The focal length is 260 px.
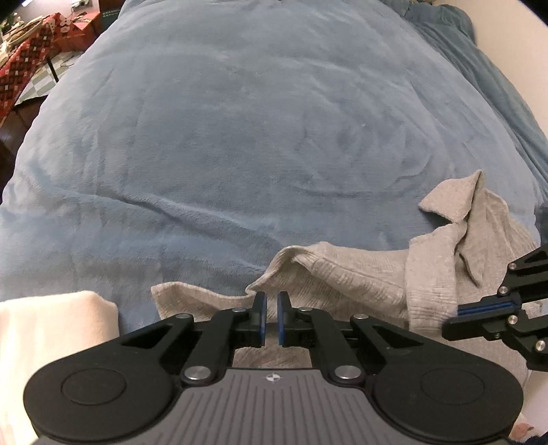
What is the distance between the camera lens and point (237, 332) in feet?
0.308

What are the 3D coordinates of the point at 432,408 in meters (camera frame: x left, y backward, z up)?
(-0.036, -0.042, -0.039)

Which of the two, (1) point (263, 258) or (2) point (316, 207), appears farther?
(2) point (316, 207)

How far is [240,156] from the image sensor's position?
0.254 m

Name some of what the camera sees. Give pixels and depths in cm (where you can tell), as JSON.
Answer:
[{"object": "grey garment", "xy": [346, 284], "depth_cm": 15.6}, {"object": "cream cloth", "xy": [51, 329]}, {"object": "blue bed cover", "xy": [240, 120], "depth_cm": 26.9}]

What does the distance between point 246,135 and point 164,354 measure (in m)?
0.247

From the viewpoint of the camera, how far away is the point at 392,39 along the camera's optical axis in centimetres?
39.6

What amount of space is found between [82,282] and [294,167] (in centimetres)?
23.7

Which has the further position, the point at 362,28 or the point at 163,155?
the point at 362,28

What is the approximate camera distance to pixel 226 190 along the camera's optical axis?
237 mm

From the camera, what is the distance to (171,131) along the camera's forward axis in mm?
237

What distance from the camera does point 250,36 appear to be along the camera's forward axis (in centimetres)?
34.1

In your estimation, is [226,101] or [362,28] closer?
[226,101]

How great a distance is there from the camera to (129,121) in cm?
22.8

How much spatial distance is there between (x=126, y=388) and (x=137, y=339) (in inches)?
1.12

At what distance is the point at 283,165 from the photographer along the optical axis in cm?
26.5

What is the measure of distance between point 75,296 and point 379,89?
0.461 metres

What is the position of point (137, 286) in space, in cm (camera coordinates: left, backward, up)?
(11.2, -18.3, -3.8)
